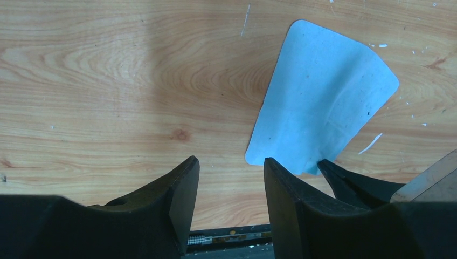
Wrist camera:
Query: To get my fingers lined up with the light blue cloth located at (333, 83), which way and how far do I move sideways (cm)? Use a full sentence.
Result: The left-right offset of the light blue cloth with respect to the end effector is 9.3 centimeters to the right.
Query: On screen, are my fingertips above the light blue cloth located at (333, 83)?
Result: No.
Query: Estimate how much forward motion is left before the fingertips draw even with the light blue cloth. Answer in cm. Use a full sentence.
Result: Measured along the approach axis, the fingertips are short of the light blue cloth by 9.2 centimeters.
